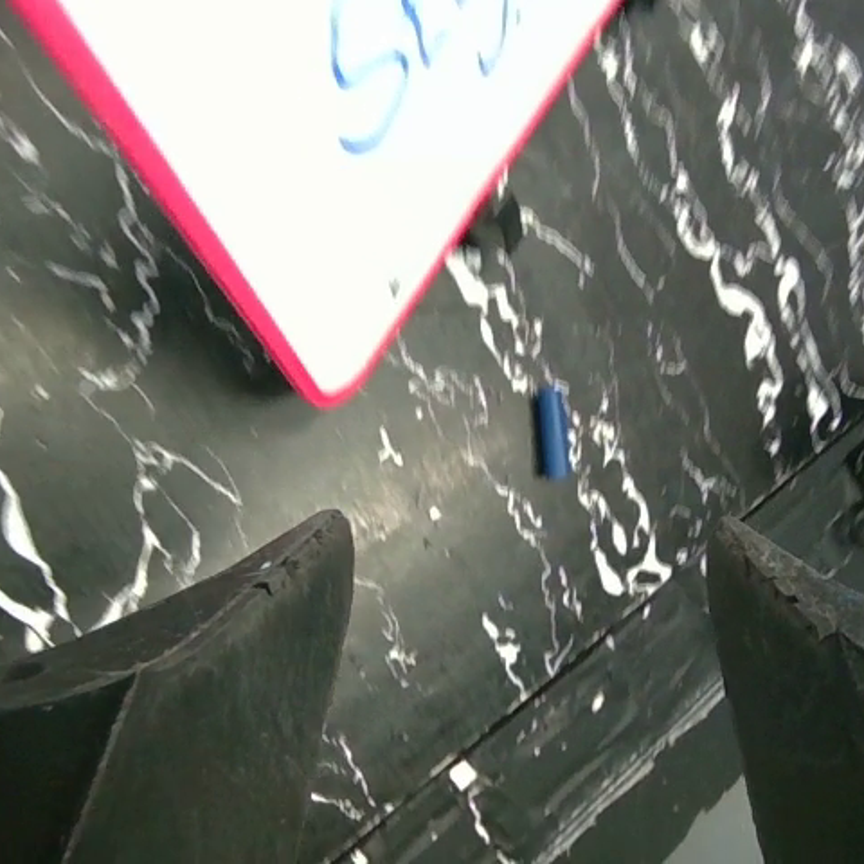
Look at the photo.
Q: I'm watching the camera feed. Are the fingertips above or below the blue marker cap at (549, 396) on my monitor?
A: below
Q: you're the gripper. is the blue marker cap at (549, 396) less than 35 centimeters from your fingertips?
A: yes
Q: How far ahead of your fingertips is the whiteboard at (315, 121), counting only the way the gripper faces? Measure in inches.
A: approximately 4.2 inches
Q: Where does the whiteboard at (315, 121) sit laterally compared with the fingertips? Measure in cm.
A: left by 5.4 centimeters
